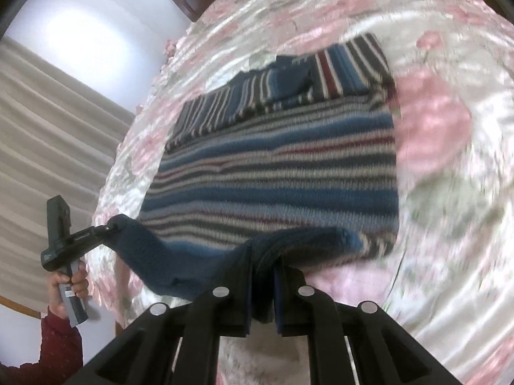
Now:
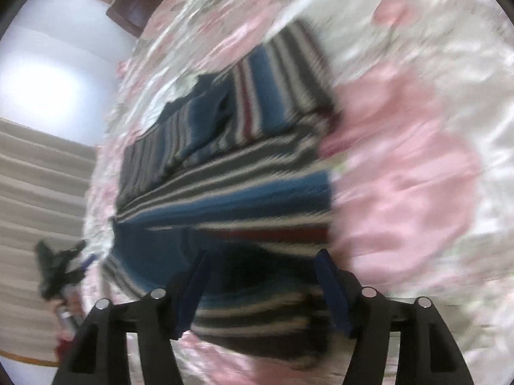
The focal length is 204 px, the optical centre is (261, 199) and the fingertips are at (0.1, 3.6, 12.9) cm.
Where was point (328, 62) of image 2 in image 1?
[388, 63]
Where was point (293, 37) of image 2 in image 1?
[365, 43]
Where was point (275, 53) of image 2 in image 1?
[350, 50]
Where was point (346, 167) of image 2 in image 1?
[400, 113]
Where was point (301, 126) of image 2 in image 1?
[373, 90]
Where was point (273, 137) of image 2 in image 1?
[352, 95]
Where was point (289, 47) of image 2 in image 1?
[361, 48]
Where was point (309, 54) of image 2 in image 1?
[376, 54]
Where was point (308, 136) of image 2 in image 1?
[379, 95]
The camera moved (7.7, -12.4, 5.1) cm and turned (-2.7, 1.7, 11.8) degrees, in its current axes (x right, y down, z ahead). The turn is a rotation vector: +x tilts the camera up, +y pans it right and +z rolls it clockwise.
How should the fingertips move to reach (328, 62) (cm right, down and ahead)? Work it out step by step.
Match in image 1: (388, 63)
Lens distortion: too large to triangulate
Depth ~ 17.1 cm
Right of the camera ~ 7.1 cm
Down from the camera ~ -14.5 cm
From the fingertips = (right, down, depth) - fingertips = (7.1, -14.5, 17.1) - (0.1, 3.6, 12.9) = (7.0, -18.1, 4.2) cm
Would closing now pinch that exact spot? no
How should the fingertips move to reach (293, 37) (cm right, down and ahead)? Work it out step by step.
Match in image 1: (365, 43)
Lens distortion: too large to triangulate
Depth ~ 18.6 cm
Right of the camera ~ 3.9 cm
Down from the camera ~ -19.6 cm
From the fingertips = (right, down, depth) - fingertips = (3.9, -19.6, 18.6) - (0.1, 3.6, 12.9) = (3.8, -23.2, 5.7) cm
Would closing now pinch that exact spot? no
